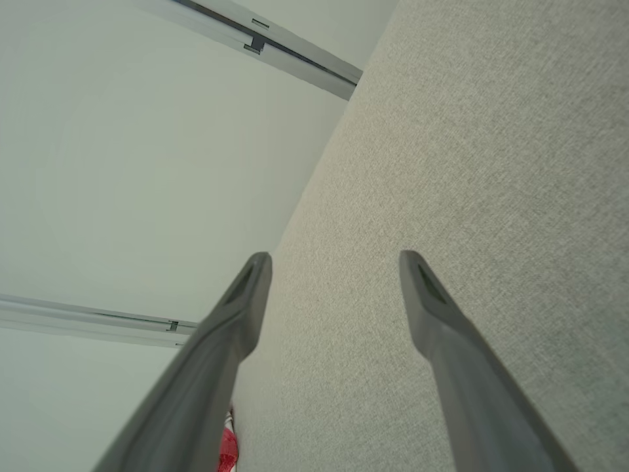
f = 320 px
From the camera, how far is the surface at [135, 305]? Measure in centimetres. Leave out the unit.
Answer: 113.8
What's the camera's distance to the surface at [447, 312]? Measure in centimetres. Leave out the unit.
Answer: 8.1
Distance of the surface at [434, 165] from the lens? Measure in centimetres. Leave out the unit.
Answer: 21.8
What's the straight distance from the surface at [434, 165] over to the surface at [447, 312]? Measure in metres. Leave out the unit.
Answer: 0.160
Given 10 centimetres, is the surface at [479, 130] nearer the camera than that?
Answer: No
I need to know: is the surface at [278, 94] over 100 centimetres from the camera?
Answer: No
